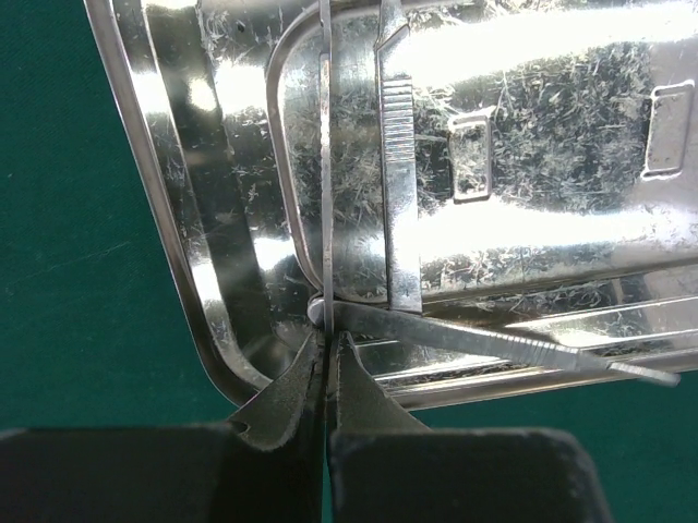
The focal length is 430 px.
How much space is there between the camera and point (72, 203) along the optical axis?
0.417 feet

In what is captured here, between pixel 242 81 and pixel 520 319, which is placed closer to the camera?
pixel 242 81

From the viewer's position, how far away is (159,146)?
0.12 meters

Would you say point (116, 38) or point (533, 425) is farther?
point (533, 425)

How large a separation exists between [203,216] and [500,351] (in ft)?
0.36

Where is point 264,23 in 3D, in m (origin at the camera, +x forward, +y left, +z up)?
(0.112, 0.024, 0.064)

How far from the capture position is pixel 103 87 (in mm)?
116

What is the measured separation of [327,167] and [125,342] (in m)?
0.09

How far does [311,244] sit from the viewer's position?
0.442 ft

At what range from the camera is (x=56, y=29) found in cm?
11.1

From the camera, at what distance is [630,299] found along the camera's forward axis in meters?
0.14

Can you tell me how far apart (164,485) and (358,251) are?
0.354ft

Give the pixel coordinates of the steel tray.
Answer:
(164, 195)

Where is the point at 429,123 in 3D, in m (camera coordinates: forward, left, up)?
(0.123, -0.021, 0.041)

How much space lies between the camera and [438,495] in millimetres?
30

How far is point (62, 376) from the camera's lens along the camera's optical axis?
148mm

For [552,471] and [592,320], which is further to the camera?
[592,320]

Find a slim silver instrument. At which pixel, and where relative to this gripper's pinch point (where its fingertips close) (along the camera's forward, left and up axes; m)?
[481, 340], offset (-0.002, -0.051, -0.002)
